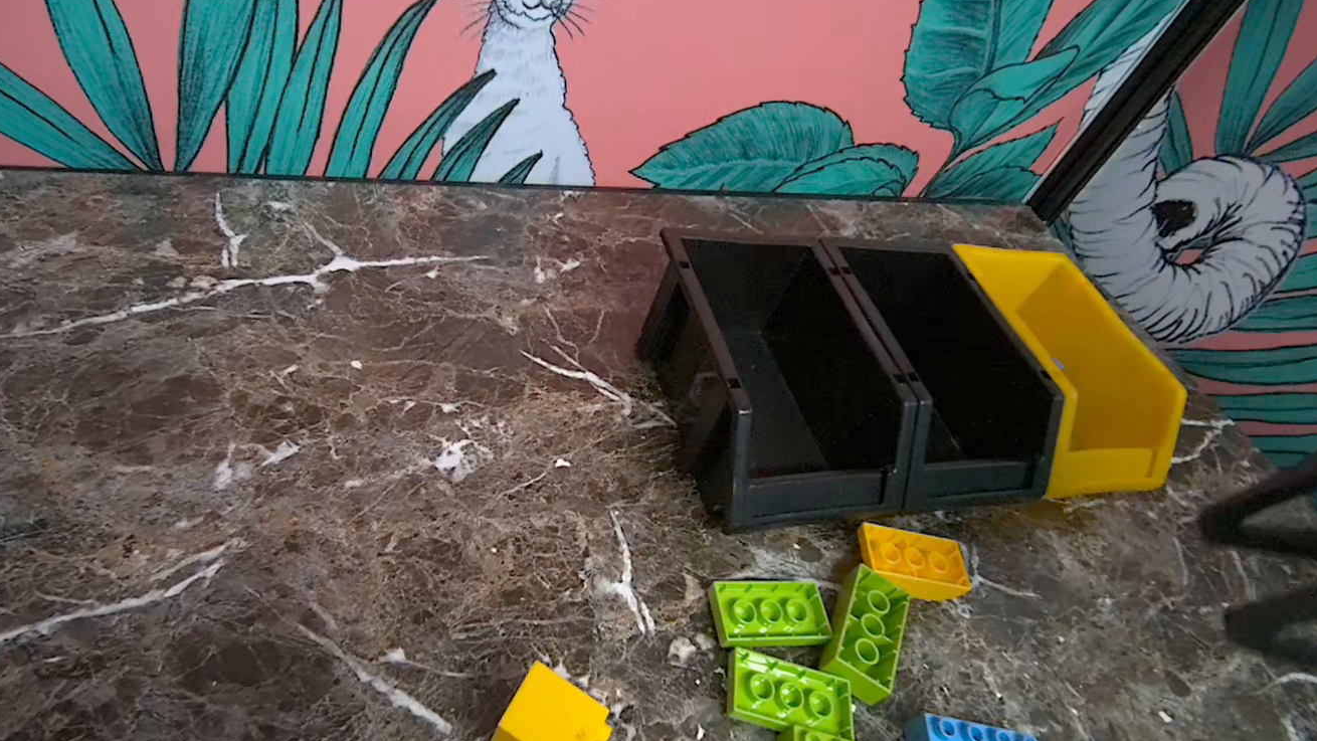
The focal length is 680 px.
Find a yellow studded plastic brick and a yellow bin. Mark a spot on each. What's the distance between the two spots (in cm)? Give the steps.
Yellow studded plastic brick: at (555, 732), depth ≈ 28.6 cm
Yellow bin: at (1124, 400), depth ≈ 50.2 cm
Offset across the image ≈ 43.8 cm
Depth offset = 50.2 − 28.6 = 21.6 cm
Total distance = √(offset across the image² + depth offset²) = √(43.8² + 21.6²) = 48.8 cm
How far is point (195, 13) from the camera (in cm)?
42.8
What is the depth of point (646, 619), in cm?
36.4
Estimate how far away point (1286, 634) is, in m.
0.25
